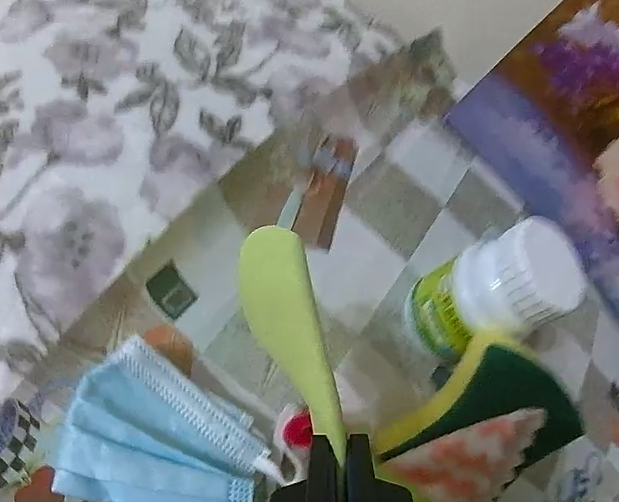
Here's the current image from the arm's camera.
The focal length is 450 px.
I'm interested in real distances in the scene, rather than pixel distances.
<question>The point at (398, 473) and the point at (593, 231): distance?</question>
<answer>Approx. 0.302 m</answer>
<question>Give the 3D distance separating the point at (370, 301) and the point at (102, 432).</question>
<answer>Approx. 0.169 m</answer>
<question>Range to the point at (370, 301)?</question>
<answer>Approx. 0.269 m</answer>
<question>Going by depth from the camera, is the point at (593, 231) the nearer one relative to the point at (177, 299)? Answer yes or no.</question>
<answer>No</answer>
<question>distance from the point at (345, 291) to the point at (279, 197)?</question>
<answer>Approx. 0.069 m</answer>
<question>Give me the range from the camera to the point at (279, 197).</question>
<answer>Approx. 0.267 m</answer>
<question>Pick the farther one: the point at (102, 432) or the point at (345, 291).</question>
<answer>The point at (345, 291)</answer>
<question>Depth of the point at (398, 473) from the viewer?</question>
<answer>Approx. 0.186 m</answer>
